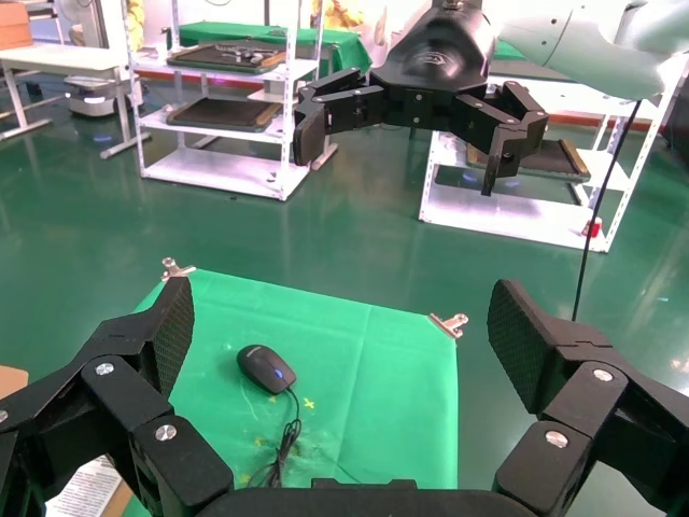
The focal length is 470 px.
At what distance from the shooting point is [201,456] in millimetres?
79

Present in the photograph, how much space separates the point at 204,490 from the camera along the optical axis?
0.072 m

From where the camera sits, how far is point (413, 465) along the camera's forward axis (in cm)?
58.5

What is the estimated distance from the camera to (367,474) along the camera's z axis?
1.869 ft

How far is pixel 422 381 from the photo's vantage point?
2.298 feet

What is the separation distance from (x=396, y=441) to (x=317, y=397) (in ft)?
0.404

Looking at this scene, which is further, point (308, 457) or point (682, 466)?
point (308, 457)

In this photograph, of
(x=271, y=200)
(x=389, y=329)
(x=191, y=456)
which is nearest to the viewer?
(x=191, y=456)

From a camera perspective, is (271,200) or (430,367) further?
(271,200)

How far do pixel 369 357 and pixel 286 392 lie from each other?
146 mm

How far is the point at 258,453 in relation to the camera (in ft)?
1.900

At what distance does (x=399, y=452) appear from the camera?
0.598 meters

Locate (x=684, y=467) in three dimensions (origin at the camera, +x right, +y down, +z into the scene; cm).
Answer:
(6.7, 4.2, 9.7)

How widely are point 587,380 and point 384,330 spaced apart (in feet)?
2.258

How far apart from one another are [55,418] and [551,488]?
9.5 centimetres

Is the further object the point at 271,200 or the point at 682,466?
the point at 271,200

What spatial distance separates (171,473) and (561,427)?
7.1 cm

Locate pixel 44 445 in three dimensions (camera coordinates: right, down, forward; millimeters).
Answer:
(-61, 38, 90)

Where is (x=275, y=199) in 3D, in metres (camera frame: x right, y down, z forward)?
(-0.404, -0.337, 2.680)

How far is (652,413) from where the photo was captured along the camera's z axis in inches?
4.07

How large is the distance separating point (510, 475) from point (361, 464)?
548 mm

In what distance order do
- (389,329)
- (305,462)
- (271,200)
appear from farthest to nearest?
(271,200), (389,329), (305,462)

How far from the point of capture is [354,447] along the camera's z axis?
59.9cm
